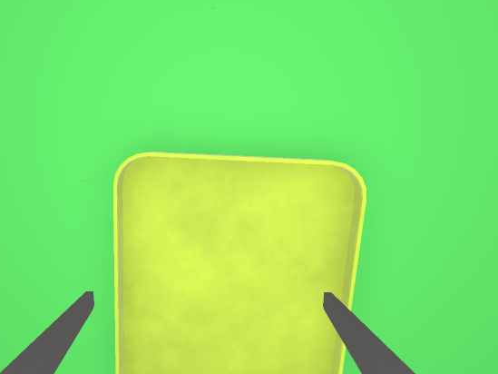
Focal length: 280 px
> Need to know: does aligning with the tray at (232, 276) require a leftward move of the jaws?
No.
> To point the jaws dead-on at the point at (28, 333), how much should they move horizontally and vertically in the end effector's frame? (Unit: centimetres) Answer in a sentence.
Move 17.2 centimeters left and 11.0 centimeters down to align with the point at (28, 333).
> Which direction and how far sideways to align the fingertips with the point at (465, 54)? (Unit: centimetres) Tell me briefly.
About 19.4 centimeters right, I think.
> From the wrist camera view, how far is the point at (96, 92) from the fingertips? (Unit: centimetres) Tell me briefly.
It's 18.4 centimeters.
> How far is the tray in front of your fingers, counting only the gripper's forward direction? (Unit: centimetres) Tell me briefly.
Around 10.6 centimeters to go.
